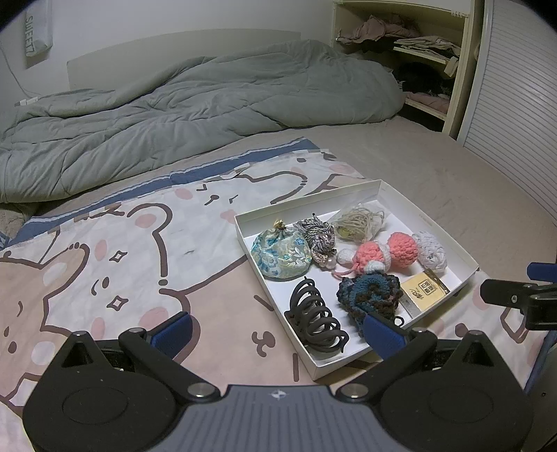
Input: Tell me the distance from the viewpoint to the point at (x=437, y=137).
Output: 85.4 cm or so.
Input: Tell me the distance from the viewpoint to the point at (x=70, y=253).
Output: 38.7 cm or so.
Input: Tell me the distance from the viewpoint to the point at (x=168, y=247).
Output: 41.4 cm or so.
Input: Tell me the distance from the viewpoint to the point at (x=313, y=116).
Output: 82.4 cm or so.
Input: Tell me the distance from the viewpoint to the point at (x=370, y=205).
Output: 50.4 cm or so.
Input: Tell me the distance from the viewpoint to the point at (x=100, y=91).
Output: 72.3 cm or so.
